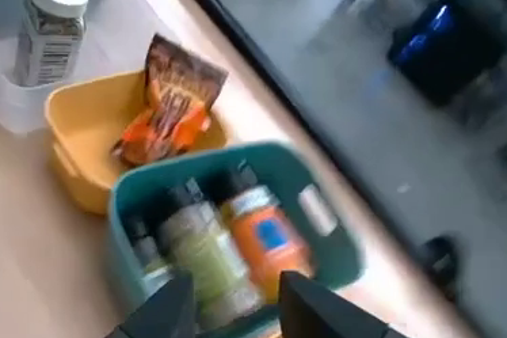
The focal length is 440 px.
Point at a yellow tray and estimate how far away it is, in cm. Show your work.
Position in the image: (90, 110)
Opposite edges: (94, 80), (94, 212)
Span in the image = 212 - 80 = 132 px
Actual span ≈ 11.4 cm
Distance = focal length · actual span / span in the image = 440 · 11.4 / 132 = 38.0 cm
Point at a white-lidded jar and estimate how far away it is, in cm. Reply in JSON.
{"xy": [57, 0], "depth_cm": 33.0}
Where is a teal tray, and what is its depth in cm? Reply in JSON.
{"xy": [284, 173], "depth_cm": 42.1}
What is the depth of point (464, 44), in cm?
260.5
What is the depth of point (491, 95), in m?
2.930
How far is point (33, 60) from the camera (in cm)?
37.3
